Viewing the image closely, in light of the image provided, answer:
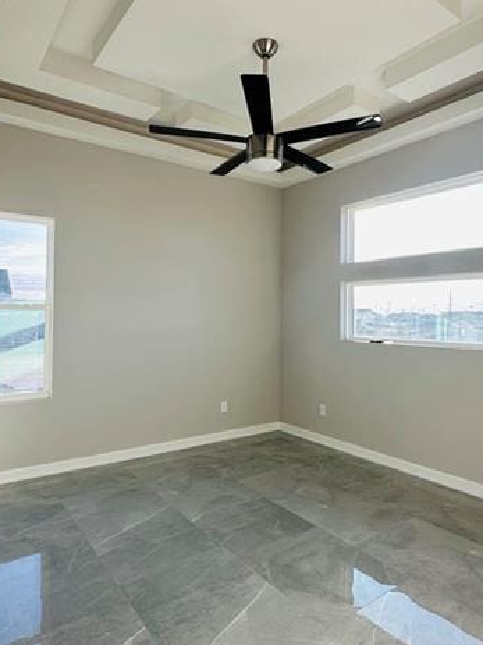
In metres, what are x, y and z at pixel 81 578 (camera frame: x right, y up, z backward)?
(-0.85, -1.37, -2.47)

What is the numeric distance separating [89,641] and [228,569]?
2.61ft

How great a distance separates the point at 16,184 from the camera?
380cm

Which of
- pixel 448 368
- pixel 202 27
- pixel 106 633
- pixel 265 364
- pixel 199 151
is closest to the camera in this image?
pixel 106 633

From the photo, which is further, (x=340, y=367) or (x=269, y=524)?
(x=340, y=367)

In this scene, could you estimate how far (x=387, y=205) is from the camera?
4.35m

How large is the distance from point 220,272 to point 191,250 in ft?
1.41

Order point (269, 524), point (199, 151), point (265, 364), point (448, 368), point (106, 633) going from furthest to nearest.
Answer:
1. point (265, 364)
2. point (199, 151)
3. point (448, 368)
4. point (269, 524)
5. point (106, 633)

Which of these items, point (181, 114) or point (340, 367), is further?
point (340, 367)

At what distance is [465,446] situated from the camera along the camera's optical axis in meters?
3.60

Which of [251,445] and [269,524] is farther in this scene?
[251,445]

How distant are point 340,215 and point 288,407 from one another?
2.30 meters

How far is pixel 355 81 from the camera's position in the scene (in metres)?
3.27

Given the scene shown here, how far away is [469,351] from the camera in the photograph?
3578mm

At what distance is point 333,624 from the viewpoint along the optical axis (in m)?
2.09

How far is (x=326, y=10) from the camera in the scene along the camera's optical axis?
241 centimetres

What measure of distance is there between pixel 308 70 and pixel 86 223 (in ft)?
7.64

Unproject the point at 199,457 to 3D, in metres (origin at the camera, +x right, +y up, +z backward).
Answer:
(-0.40, -1.32, -4.45)

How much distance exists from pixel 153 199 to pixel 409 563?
3728 mm

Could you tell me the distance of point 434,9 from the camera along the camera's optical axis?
236cm

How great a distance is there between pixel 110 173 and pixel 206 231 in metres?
1.14

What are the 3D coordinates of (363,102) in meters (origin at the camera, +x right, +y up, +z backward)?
(0.99, 1.78, -3.53)

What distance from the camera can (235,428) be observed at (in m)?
5.13
